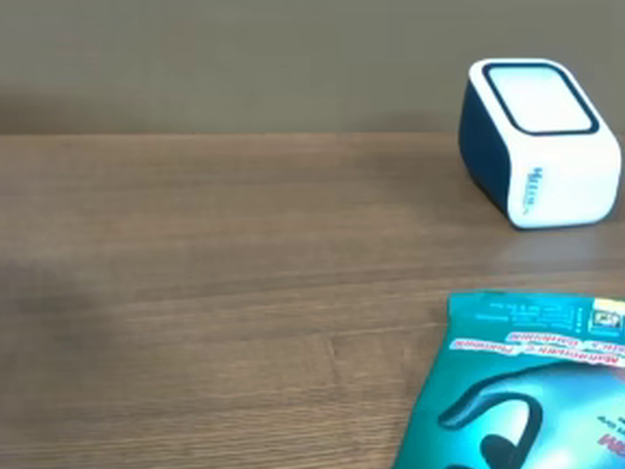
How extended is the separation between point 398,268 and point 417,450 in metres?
0.164

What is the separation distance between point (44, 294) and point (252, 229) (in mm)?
142

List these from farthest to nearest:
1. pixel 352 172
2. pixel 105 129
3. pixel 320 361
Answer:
pixel 105 129 > pixel 352 172 > pixel 320 361

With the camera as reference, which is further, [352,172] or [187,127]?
[187,127]

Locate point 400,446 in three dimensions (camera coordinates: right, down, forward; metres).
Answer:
(0.039, 0.095, 0.312)

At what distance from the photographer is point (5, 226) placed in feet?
1.562

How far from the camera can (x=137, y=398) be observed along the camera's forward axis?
1.133 ft

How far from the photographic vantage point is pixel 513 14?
0.602 metres

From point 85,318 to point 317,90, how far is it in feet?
1.015

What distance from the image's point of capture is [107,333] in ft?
1.268

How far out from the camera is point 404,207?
524mm

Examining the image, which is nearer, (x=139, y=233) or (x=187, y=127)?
(x=139, y=233)

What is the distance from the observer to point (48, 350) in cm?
37.2

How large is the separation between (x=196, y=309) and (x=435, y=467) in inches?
6.80

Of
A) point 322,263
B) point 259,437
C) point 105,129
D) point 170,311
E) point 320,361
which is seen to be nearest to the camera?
point 259,437

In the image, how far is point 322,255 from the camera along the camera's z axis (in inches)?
18.21

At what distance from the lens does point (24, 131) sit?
0.606 metres

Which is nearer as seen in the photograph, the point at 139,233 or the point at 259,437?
the point at 259,437

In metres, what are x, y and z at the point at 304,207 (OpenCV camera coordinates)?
(-0.005, -0.020, 0.516)

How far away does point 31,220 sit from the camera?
0.483 metres

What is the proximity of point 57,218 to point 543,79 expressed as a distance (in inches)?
14.55

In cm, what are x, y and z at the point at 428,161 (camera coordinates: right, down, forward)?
(9.8, -6.1, 59.3)

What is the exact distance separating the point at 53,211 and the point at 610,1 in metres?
0.490
